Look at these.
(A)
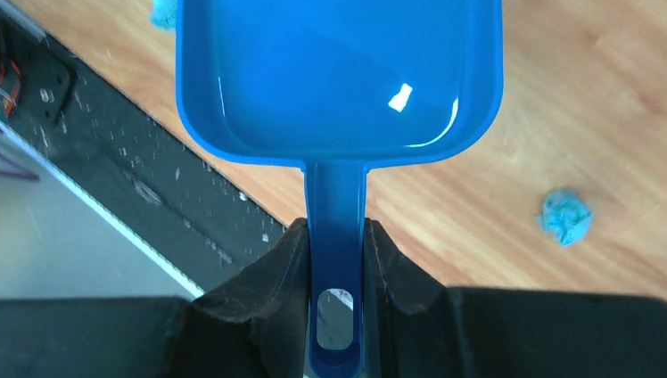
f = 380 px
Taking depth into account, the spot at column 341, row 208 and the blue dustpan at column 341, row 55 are 0.061 m apart.
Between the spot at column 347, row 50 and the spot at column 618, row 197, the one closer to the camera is the spot at column 347, row 50.
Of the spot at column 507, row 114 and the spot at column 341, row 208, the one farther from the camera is the spot at column 507, row 114.
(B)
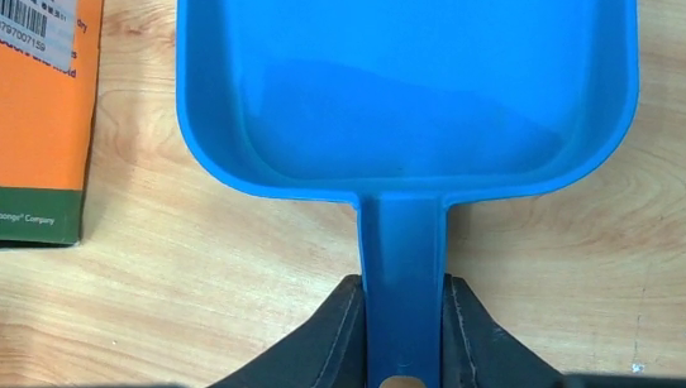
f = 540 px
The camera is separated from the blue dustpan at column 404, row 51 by 0.153 m.
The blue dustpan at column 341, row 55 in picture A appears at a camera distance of 0.149 m.
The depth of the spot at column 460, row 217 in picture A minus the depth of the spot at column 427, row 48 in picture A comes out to 0.163 m.
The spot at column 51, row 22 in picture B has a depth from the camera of 0.159 m.
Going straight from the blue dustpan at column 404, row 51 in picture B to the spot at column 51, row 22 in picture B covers 0.097 m.
